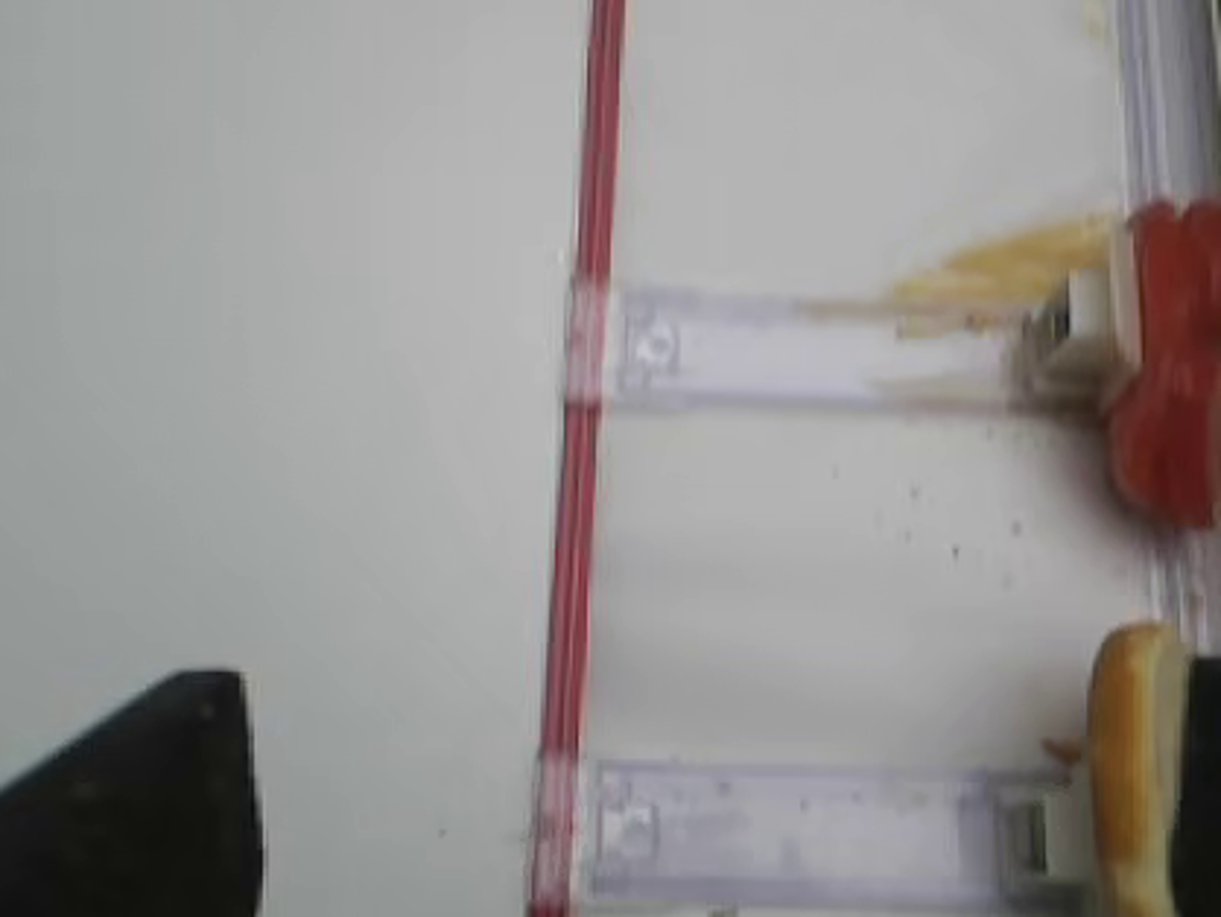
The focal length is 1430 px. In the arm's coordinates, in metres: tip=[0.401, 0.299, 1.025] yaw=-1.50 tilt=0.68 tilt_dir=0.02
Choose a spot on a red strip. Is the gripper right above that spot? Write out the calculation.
Red strip: pixel (568, 655)
Going straight down, the gripper lands at: (663, 842)
Gap right in the picture ~ -0.026 m
Gap up in the picture ~ 0.048 m
Picture right, in the arm's axes = (cos(yaw), sin(yaw)) = (cos(-1.50), sin(-1.50)) = (0.071, -0.997)
Picture up, in the arm's axes = (-sin(yaw), cos(yaw)) = (0.997, 0.071)
Move = gap right * picture right + gap up * picture up = -0.026 * (0.071, -0.997) + 0.048 * (0.997, 0.071) = (0.046, 0.029) m
Target = tip + move = (0.401, 0.299) + (0.046, 0.029) = (0.447, 0.328) m
Length of the move = sqrt(0.046**2 + 0.029**2) = 0.054 m
Lined up (within 0.02 m)? 0.054 >= 0.02, so no
